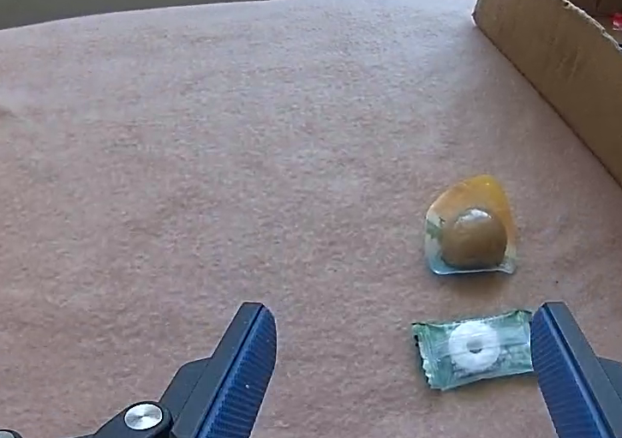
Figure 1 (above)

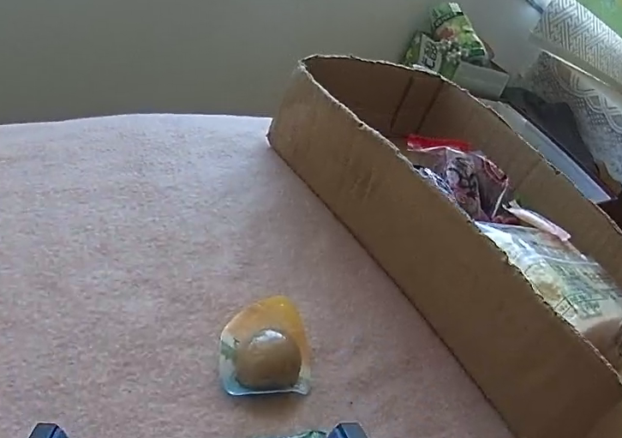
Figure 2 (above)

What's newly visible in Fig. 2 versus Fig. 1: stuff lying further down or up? up
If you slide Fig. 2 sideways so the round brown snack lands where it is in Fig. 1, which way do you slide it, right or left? right
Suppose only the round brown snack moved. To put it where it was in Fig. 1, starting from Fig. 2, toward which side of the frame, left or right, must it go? right
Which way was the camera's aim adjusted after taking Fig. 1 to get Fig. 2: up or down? up
